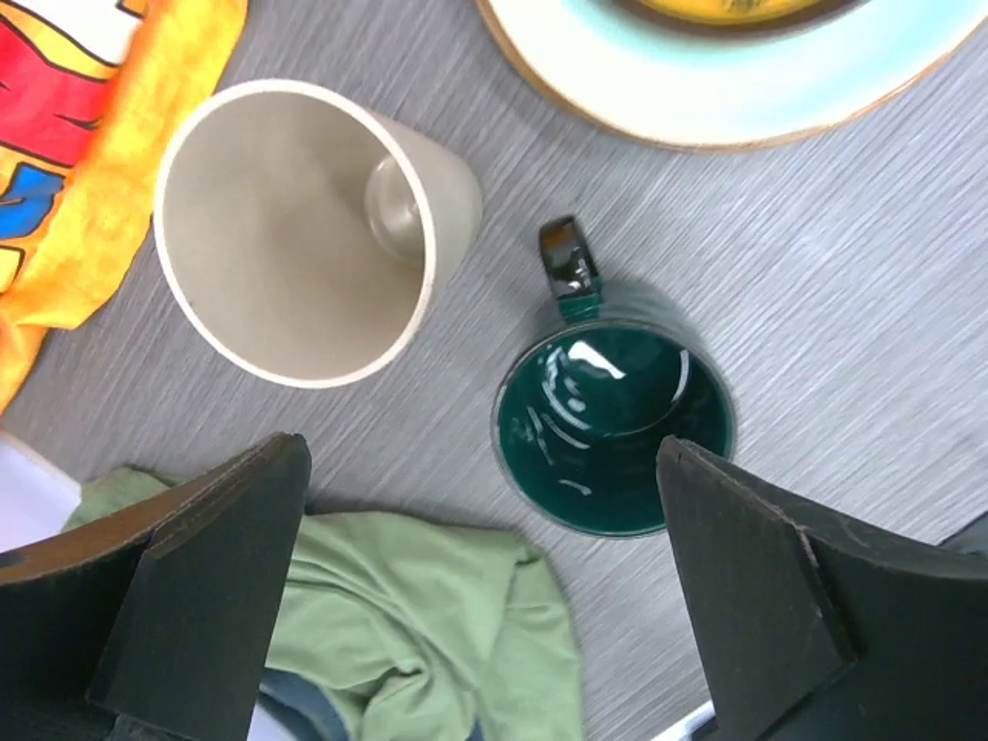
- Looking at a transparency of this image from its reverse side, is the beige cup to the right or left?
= right
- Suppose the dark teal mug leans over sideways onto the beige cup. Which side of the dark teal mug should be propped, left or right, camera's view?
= left
